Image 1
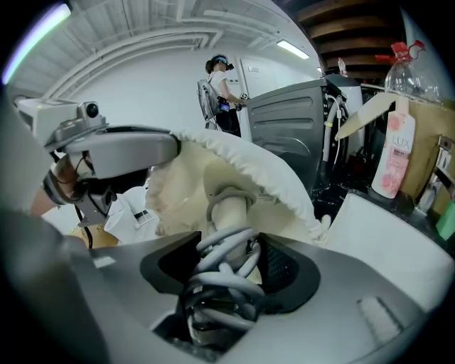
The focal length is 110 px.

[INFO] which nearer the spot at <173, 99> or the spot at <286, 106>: The spot at <286, 106>.
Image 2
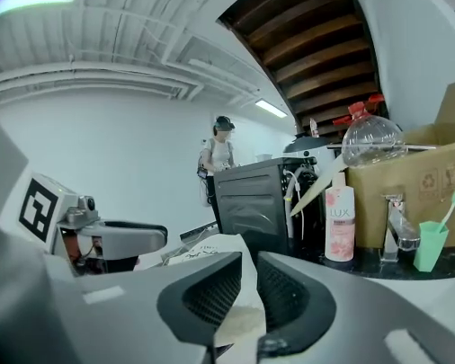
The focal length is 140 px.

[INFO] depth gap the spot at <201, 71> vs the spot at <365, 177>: 138 cm.
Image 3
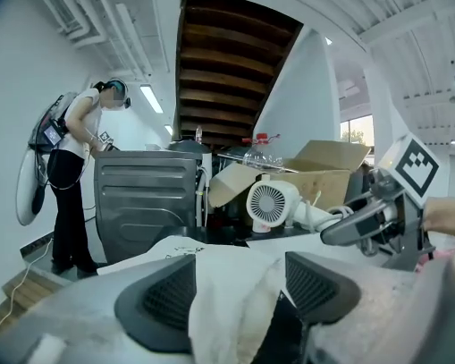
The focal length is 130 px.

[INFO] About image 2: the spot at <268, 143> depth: 357 cm.
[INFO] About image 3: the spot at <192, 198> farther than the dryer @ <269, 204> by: 40 cm.
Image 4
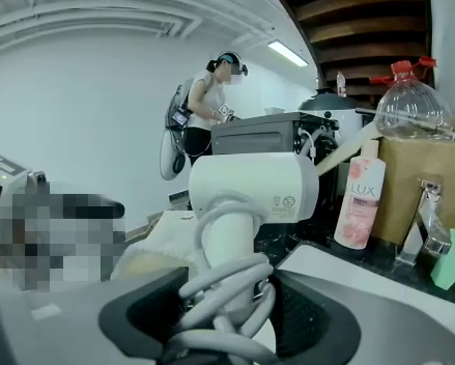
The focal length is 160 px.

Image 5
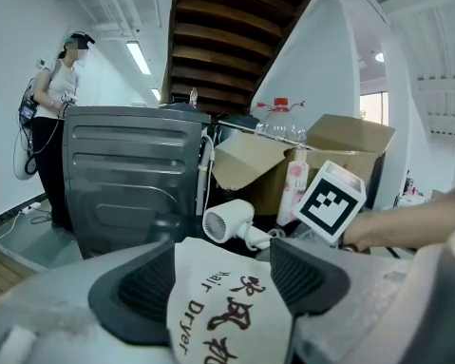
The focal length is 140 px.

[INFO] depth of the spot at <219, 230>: 28 cm.
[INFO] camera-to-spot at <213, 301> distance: 11 cm.
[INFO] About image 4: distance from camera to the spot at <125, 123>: 156 cm.
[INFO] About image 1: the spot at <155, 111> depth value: 129 cm.
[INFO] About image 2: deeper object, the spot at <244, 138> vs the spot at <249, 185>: The spot at <244, 138>.
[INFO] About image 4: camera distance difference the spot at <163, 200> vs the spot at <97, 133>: 60 cm.
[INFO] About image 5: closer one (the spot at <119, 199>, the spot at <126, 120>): The spot at <126, 120>.
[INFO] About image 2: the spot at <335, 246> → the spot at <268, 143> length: 366 cm.
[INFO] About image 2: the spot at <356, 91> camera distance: 99 cm.
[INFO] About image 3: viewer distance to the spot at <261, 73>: 140 cm.
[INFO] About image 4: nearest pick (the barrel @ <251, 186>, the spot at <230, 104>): The barrel @ <251, 186>.
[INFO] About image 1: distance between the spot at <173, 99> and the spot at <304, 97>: 181 cm.
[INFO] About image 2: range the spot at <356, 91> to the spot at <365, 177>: 176 cm.
